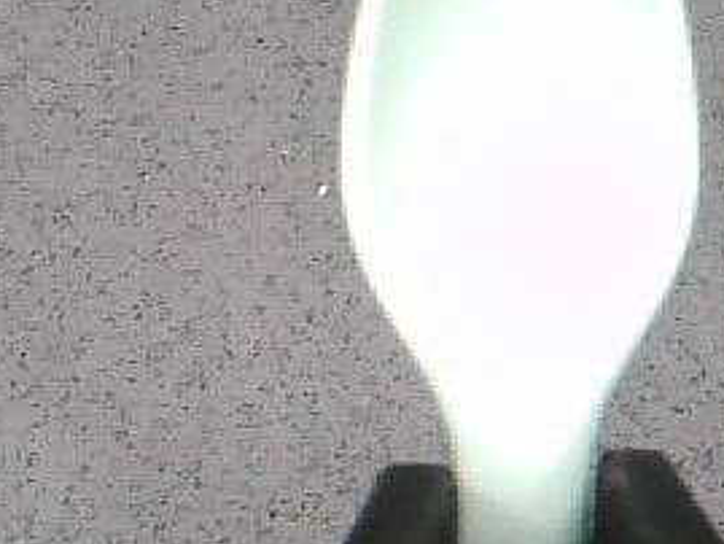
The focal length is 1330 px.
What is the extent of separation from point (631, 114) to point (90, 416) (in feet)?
0.986

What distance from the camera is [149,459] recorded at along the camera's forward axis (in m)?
0.390

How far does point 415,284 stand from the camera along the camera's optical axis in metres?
0.122

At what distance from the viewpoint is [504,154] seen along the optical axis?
0.408ft

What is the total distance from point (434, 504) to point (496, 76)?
0.042 metres

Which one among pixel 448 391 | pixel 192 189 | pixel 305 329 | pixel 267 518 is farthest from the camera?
pixel 192 189

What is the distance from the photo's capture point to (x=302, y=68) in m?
0.463

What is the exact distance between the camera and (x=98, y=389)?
1.319 ft

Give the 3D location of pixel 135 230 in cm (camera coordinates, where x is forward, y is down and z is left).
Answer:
(43.0, -1.4, 7.1)

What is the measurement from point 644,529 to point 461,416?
0.022 m

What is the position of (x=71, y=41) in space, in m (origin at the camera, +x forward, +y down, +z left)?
(0.471, -0.080, 0.100)

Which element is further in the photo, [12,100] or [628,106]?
[12,100]

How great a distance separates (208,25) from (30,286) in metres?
0.116

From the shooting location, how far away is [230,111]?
17.85 inches

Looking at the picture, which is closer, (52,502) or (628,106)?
(628,106)

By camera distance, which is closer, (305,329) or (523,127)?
(523,127)

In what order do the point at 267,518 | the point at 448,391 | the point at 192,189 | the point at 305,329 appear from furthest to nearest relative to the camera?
1. the point at 192,189
2. the point at 305,329
3. the point at 267,518
4. the point at 448,391

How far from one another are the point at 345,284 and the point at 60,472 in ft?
0.324

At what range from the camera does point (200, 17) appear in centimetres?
47.6

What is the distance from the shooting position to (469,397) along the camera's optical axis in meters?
0.117

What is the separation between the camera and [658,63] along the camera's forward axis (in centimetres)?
12.0

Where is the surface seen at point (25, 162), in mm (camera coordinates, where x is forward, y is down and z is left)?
(445, -36, 109)
